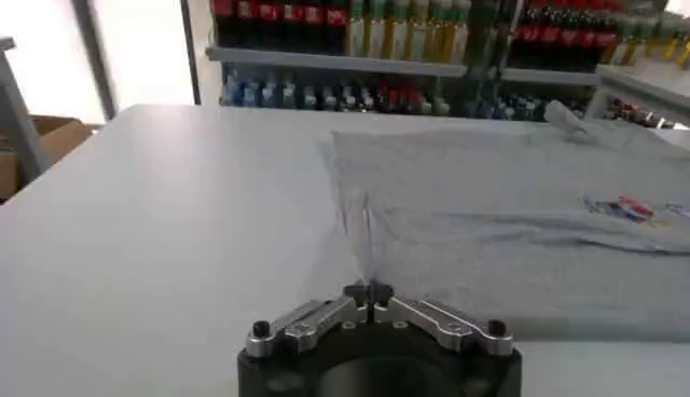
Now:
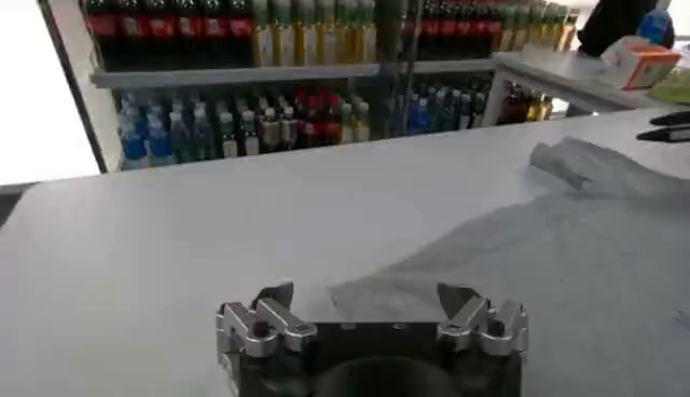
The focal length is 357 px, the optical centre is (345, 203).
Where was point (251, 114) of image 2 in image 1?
[334, 100]
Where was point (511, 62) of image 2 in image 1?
[616, 75]
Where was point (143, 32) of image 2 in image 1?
[253, 15]
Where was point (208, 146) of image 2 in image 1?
hidden
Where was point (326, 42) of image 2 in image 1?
[415, 39]
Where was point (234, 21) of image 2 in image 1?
[331, 10]
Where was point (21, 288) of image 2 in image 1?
[104, 162]
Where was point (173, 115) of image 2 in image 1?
[265, 92]
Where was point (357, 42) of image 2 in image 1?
[447, 42]
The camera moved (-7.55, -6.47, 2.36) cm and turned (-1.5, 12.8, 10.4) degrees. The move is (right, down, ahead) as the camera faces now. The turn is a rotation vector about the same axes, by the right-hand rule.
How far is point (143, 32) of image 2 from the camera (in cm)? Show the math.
Match in image 1: (253, 15)
Lens distortion: small
Without the rotation = (253, 15) rotated by (1.5, -12.8, -10.4) degrees = (121, 13)
Parallax in x = 121 - 143 = -22 px
Pixels from centre = 121 - 345 = -224 px
Depth = (focal length * move right - pixels from centre * move ahead) / parallax = (357 * (-7.55) - (-224) * 2.36) / (-22) = (-2695.35 - (-528.64)) / (-22) = -2166.71 / (-22) = 98.5 cm
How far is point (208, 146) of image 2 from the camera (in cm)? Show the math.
Match in image 1: hidden, so can't triangulate
Depth: about 120.4 cm
